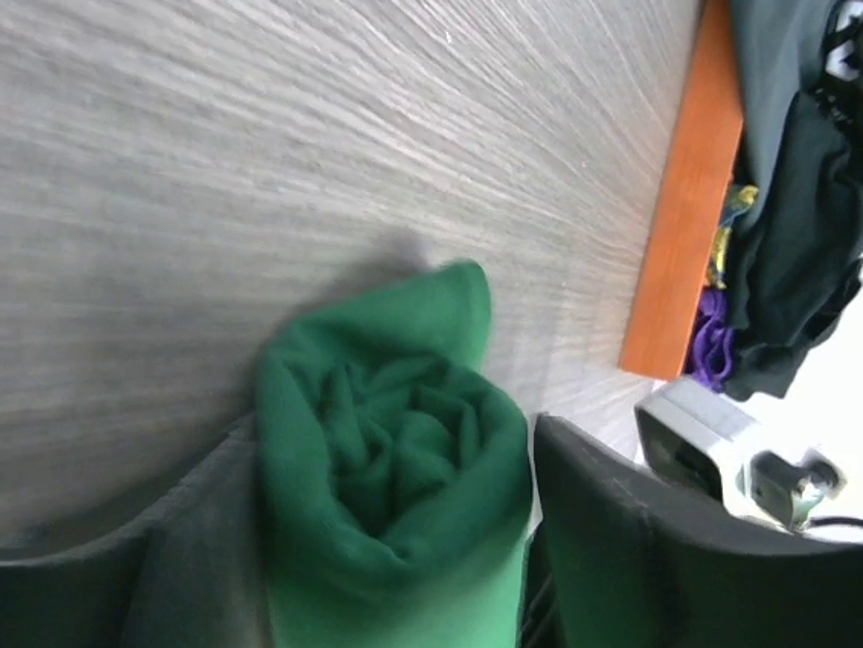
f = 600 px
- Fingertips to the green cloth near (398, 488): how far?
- The gap is 2.0 centimeters.
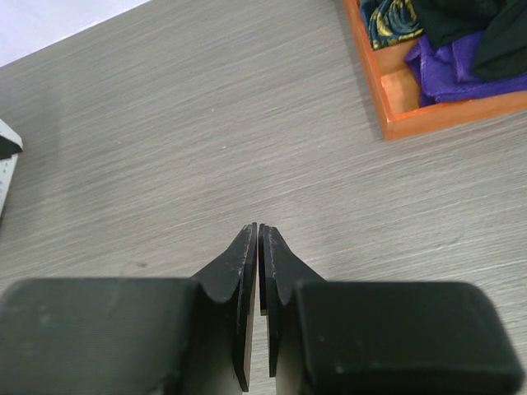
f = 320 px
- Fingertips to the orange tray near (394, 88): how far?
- The gap is 31.7 centimeters.
